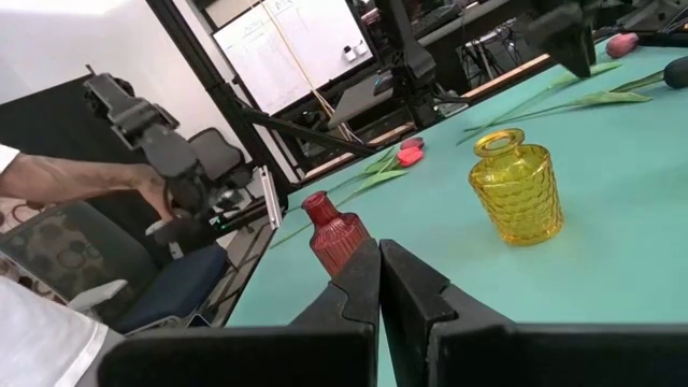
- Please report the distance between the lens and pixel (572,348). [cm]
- It's 3.5 cm away.
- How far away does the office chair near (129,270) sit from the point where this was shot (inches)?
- That's 75.5 in.
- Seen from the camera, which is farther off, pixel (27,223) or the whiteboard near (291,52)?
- The whiteboard near (291,52) is more distant.
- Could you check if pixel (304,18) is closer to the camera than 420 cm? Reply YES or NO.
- YES
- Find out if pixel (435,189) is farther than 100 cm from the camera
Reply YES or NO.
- NO
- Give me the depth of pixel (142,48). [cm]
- 307.9 cm from the camera.
